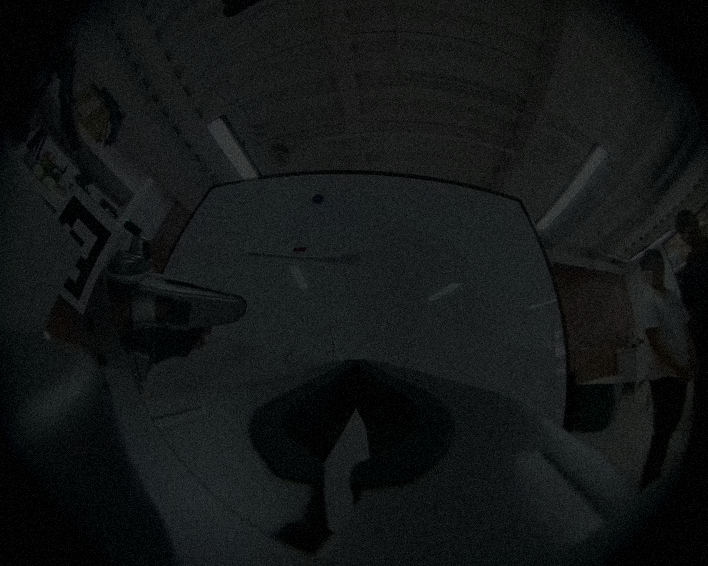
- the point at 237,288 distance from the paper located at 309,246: 18 cm
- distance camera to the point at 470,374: 23 cm
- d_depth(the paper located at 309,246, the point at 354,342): 8 cm
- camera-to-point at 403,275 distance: 31 cm
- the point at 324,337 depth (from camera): 27 cm
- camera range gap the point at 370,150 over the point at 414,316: 115 cm
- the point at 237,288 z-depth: 32 cm
